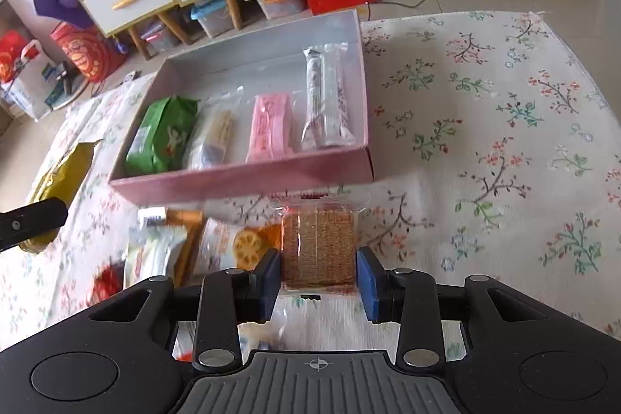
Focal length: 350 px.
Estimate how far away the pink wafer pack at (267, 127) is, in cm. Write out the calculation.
Actual size ≈ 3.6 cm
Opposite edges: (251, 128), (291, 126)
Size in the image = √((291 − 251)² + (128 − 126)²) = 40 px
Depth = focal length × actual size ÷ size in the image = 350 × 3.6 ÷ 40 = 31.5 cm
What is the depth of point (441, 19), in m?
0.368
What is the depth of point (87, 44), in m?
1.196
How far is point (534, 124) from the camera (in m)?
0.255
